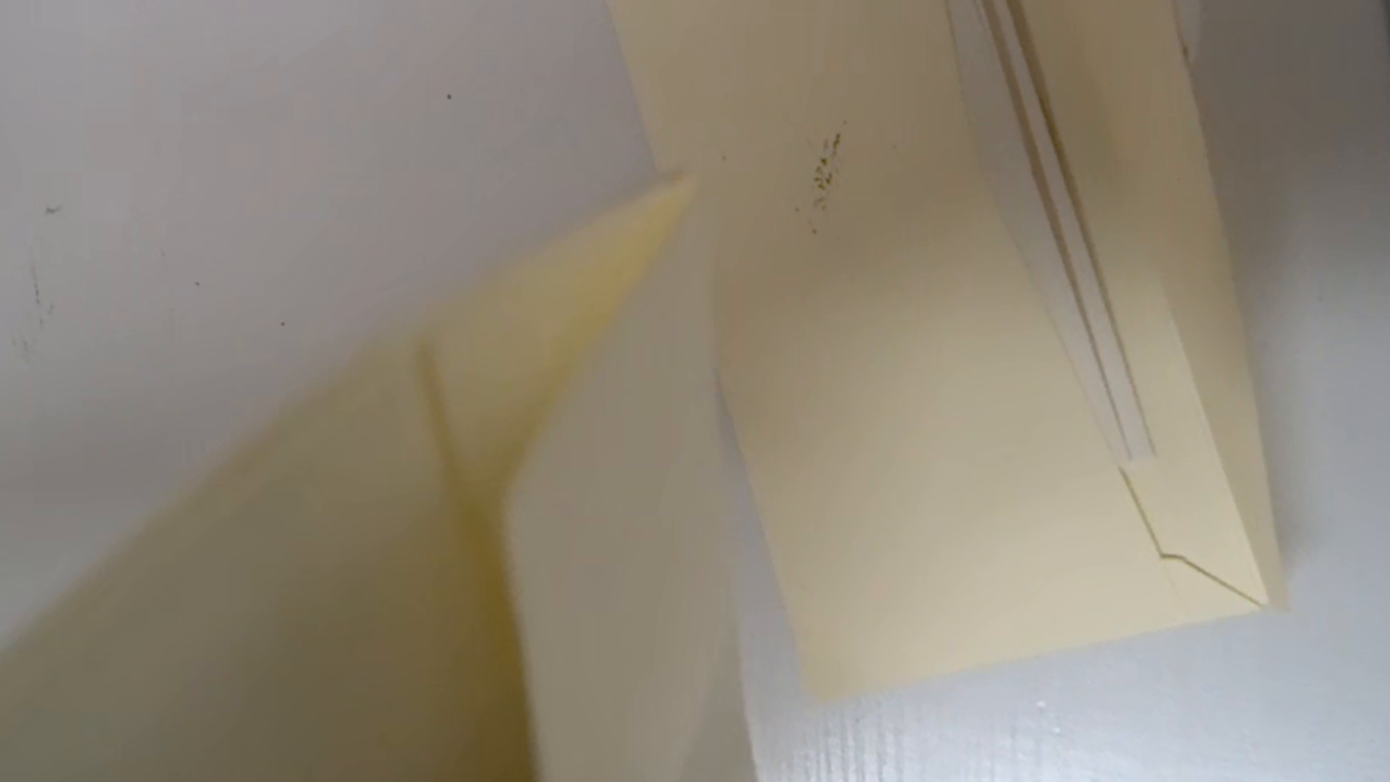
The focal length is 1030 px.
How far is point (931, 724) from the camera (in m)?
0.258
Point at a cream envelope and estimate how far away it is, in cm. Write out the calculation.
Position in the image: (975, 278)
Endpoints: (706, 218), (1189, 76)
Size in the image = √((1189 − 706)² + (218 − 76)²) = 503 px
Real size ≈ 11.7 cm
Depth = focal length × real size / size in the image = 1030 × 11.7 / 503 = 24.0 cm
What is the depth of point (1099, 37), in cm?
23.1
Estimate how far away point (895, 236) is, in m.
0.256
